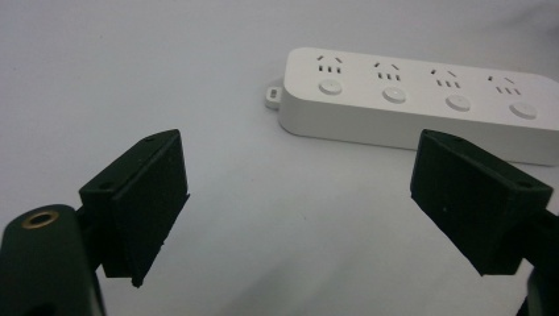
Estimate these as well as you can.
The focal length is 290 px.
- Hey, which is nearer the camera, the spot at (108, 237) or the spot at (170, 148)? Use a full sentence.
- Of the spot at (170, 148) and the spot at (108, 237), the one nearer the lens is the spot at (108, 237).
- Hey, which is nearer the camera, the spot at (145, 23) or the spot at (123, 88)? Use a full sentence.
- Of the spot at (123, 88) and the spot at (145, 23), the one nearer the lens is the spot at (123, 88).
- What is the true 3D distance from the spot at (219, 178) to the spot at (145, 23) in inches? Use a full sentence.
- From the spot at (219, 178) to the spot at (145, 23) it is 9.1 inches.
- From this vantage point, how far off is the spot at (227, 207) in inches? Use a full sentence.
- Seen from the camera, the spot at (227, 207) lies at a depth of 6.3 inches.
